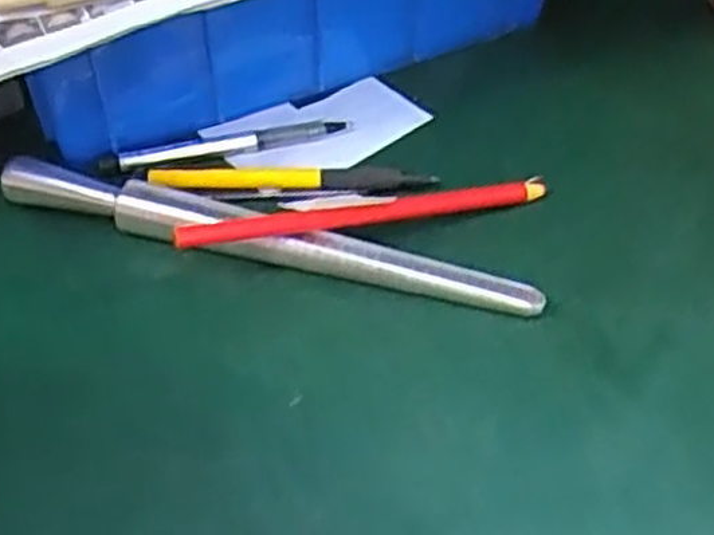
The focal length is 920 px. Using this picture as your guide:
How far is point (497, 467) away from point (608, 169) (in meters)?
0.173

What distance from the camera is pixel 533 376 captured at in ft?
1.173

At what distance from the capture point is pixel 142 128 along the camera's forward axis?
0.446 meters

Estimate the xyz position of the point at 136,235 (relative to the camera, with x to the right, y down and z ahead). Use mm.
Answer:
(-100, -14, 407)

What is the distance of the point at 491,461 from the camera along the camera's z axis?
33.2 cm

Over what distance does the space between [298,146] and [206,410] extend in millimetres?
149

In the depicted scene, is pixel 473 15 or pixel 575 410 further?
pixel 473 15

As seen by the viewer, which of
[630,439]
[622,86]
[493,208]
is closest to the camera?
[630,439]

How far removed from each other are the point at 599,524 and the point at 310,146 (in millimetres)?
215

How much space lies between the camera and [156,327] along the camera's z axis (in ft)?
1.229

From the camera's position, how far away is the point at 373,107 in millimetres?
462

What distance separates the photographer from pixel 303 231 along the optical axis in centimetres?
38.6

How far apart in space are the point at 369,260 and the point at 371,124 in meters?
0.101

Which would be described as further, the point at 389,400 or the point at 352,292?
the point at 352,292

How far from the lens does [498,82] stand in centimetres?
49.2

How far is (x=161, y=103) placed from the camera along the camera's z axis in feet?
1.485

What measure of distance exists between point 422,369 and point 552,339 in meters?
0.052

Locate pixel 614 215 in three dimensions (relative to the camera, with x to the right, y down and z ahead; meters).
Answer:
(0.112, -0.023, 0.418)

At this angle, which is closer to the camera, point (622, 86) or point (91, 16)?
point (91, 16)

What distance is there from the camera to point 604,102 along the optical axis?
47.2 centimetres

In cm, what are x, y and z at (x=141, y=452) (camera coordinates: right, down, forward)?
(-8.1, 7.0, 33.9)

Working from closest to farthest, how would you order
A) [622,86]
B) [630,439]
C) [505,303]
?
[630,439]
[505,303]
[622,86]

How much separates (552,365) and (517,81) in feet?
0.609
